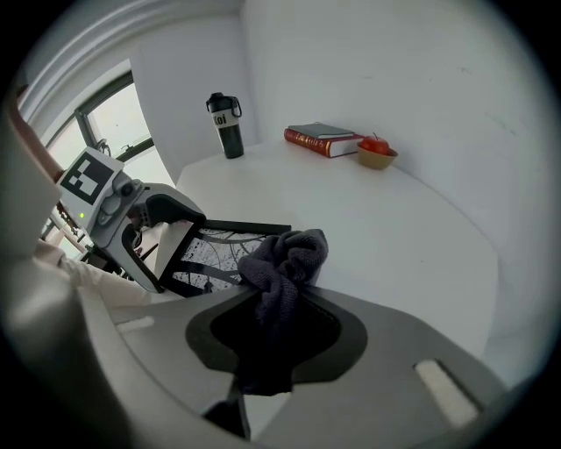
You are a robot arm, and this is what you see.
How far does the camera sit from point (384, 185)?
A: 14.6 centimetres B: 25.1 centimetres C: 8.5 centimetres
B
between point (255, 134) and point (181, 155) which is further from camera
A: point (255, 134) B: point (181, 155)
A
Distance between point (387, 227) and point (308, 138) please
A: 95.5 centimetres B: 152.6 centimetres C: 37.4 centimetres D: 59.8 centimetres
C
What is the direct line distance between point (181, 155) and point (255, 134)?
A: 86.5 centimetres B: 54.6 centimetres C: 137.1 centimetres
A
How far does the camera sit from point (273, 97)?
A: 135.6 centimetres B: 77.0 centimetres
B
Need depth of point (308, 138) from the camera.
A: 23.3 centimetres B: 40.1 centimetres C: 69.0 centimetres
B
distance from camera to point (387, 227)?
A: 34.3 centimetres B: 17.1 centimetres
B
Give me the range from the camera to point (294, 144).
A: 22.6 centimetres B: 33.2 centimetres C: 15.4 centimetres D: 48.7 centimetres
D
